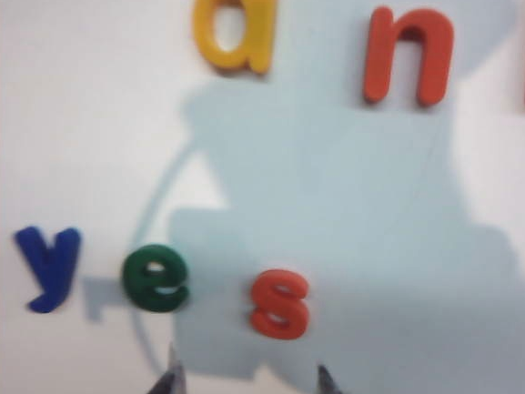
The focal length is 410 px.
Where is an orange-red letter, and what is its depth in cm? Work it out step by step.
Location: (280, 315)
Opposite edges: (279, 270), (279, 338)
Apparent size = 338 − 270 = 68 px
Physical size ≈ 2.4 cm
Distance = focal length × physical size / apparent size = 410 × 2.4 / 68 = 14.5 cm
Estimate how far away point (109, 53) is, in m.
0.127
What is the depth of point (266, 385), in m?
0.152
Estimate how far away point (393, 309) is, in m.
0.137
